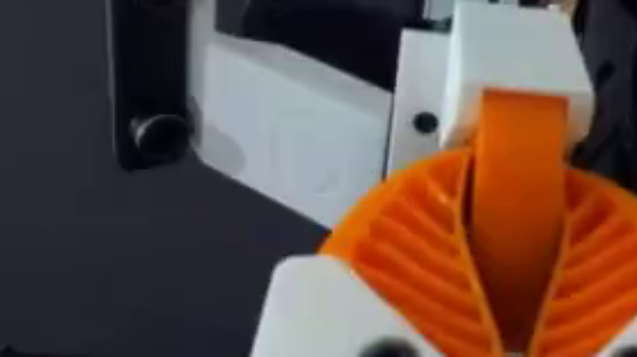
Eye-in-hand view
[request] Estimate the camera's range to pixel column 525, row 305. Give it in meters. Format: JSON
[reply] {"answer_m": 0.17}
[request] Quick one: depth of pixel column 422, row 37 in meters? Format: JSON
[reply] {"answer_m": 0.25}
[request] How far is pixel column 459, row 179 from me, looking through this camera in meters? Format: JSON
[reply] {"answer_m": 0.18}
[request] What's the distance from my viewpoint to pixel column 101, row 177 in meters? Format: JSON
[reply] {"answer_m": 2.59}
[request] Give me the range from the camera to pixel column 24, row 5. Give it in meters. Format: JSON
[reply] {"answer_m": 2.92}
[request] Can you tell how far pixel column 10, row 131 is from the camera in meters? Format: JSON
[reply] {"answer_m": 2.69}
